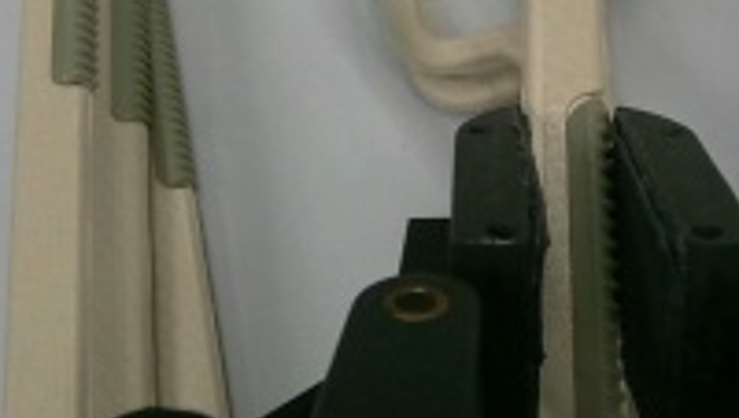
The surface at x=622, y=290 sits 0.084m from the camera.
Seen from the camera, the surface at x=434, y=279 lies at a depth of 0.072m.
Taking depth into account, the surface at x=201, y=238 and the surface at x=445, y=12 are 0.060m apart.
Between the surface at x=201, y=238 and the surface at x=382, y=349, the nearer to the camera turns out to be the surface at x=382, y=349.
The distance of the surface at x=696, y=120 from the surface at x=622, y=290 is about 0.064m.
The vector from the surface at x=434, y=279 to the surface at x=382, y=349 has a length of 0.010m.
